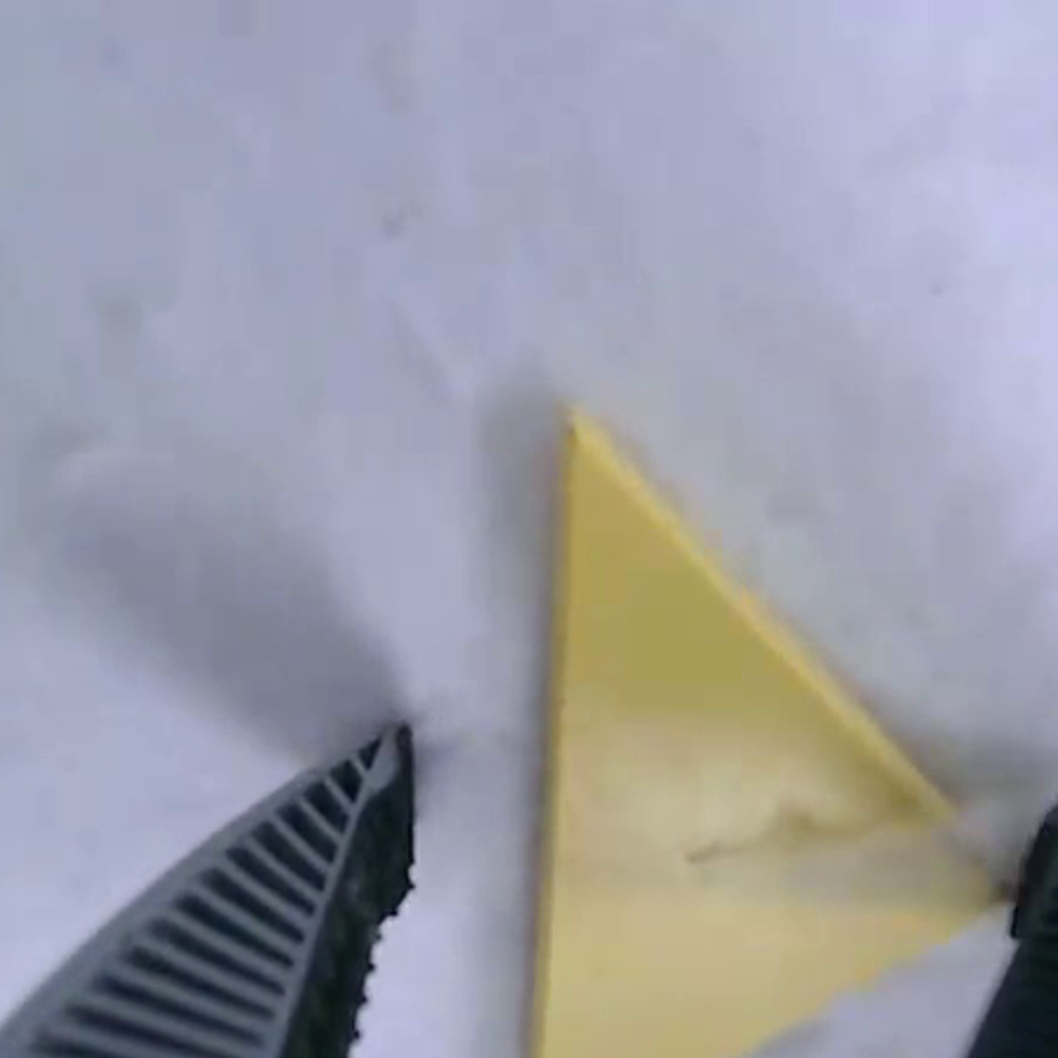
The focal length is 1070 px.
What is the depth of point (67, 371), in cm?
10.0
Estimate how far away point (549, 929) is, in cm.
13.2
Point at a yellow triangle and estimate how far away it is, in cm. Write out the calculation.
Position in the image: (752, 856)
Endpoints: (549, 775), (940, 795)
Apparent size = √((940 - 549)² + (795 - 775)²) = 392 px
Physical size ≈ 4.2 cm
Depth = focal length · physical size / apparent size = 1070 · 4.2 / 392 = 11.5 cm
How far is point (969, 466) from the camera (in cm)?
9.8
